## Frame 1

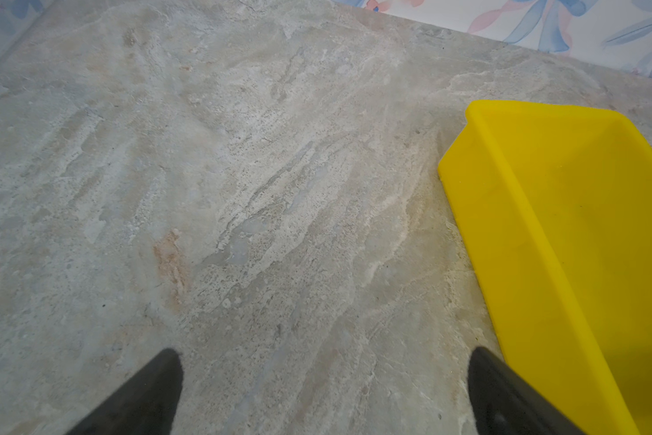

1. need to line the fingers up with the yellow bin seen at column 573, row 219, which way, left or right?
Right.
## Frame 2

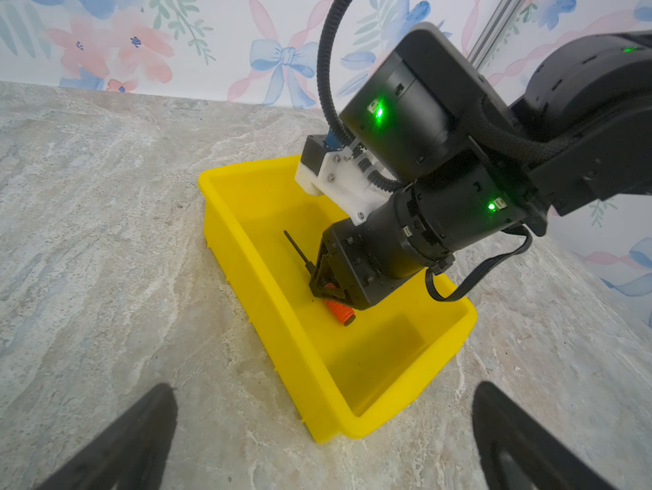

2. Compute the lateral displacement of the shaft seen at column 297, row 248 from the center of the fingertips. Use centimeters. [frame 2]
Left 2.8 centimetres.
